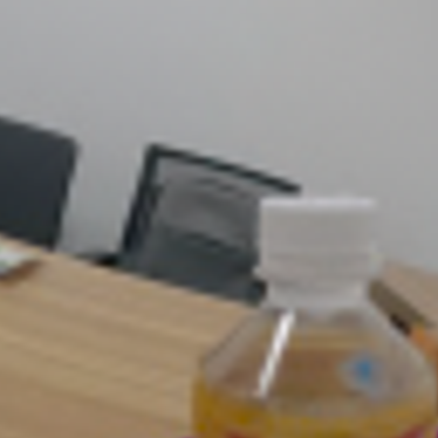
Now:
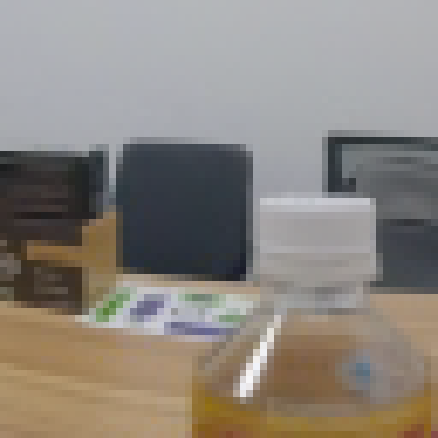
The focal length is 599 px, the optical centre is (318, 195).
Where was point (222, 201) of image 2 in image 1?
[44, 180]
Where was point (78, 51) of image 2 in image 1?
out of view
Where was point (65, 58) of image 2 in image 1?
out of view
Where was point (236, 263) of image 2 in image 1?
[41, 247]
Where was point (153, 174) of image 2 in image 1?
out of view
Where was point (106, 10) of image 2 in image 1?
out of view
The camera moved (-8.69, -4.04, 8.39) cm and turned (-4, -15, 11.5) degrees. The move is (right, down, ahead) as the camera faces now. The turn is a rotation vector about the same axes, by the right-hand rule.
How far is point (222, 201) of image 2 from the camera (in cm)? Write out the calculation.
Match in image 1: (44, 180)
Lens distortion: too large to triangulate
Depth ≈ 155.9 cm
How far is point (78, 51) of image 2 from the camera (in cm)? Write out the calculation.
Match in image 1: out of view, so can't triangulate
Depth ≈ 168.0 cm
